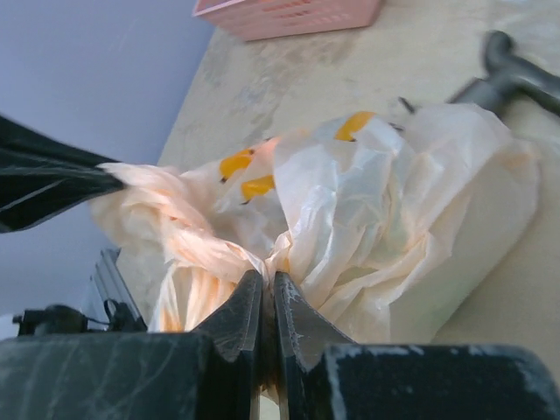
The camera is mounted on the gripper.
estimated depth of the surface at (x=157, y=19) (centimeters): 69.4
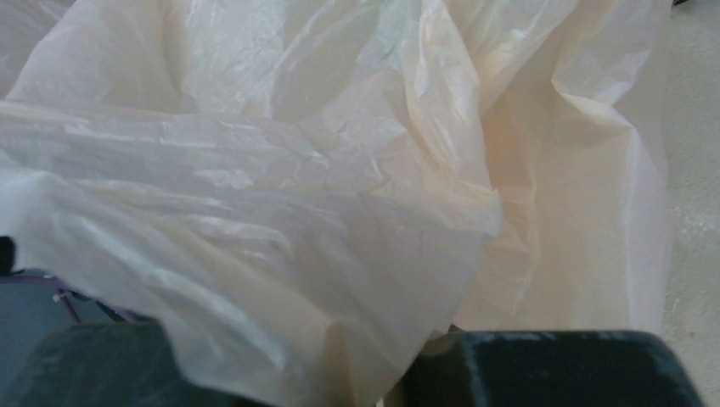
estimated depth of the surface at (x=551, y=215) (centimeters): 23.6
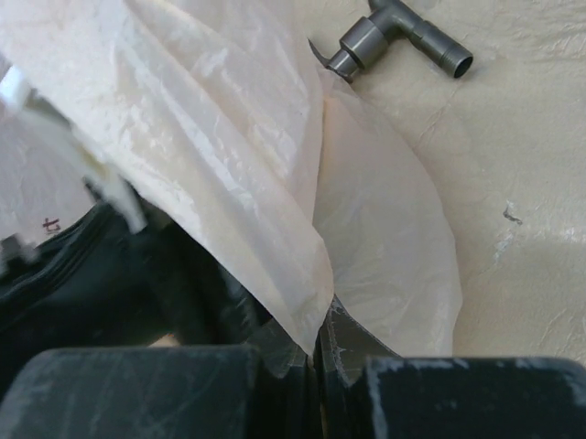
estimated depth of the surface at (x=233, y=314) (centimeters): 15.1
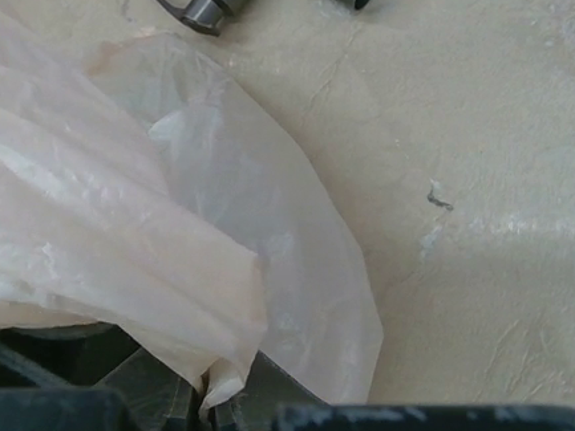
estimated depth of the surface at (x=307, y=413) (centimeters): 3.4
